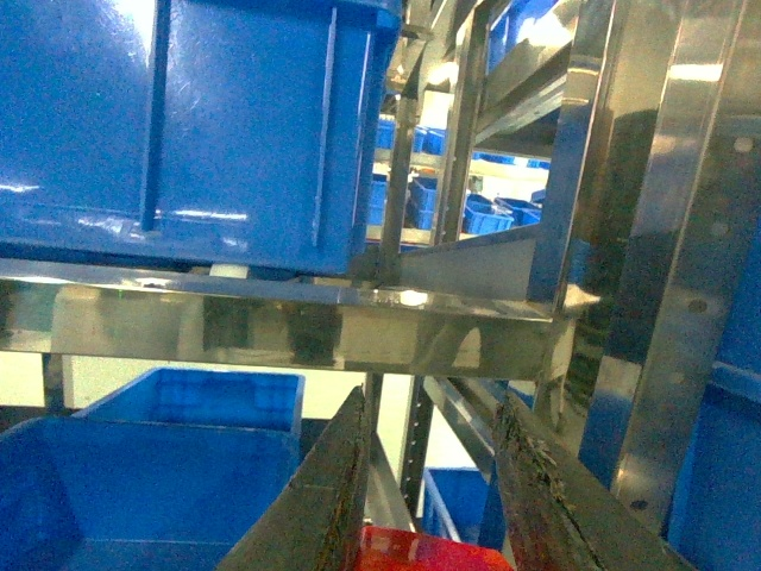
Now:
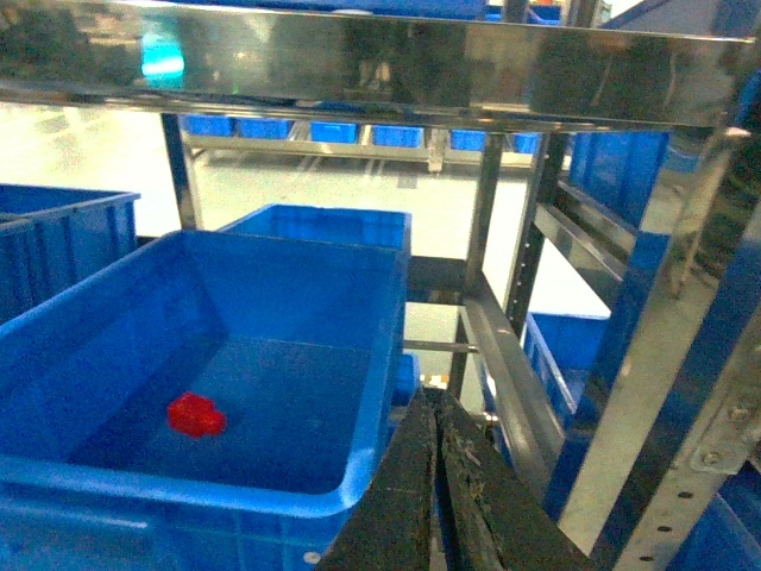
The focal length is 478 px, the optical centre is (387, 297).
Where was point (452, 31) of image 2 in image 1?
[319, 310]
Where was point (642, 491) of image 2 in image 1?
out of view
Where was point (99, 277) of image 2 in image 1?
out of view
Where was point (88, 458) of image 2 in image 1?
out of view
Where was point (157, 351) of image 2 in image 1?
out of view
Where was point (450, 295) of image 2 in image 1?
hidden
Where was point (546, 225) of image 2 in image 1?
[434, 390]
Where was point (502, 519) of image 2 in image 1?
on the gripper
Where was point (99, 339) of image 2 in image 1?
out of view
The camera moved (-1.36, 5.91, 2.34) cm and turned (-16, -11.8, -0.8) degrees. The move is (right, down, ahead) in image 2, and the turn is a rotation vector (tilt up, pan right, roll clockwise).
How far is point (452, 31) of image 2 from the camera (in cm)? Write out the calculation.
Same point in image 1: (319, 310)
Lens distortion: small
Without the rotation = (319, 310) rotated by (16, 11.8, 0.8) degrees = (419, 174)
Disparity in y = 174 - 31 = 143 px
Pixels from centre = 174 - 297 = -123 px
Depth = (focal length * move down - pixels from centre * move ahead) / disparity = (478 * 5.91 - (-123) * 2.34) / 143 = (2824.98 - (-287.82)) / 143 = 3112.8 / 143 = 21.8 cm
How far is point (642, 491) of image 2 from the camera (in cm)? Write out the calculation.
Same point in image 1: out of view, so can't triangulate
Depth: about 43.0 cm
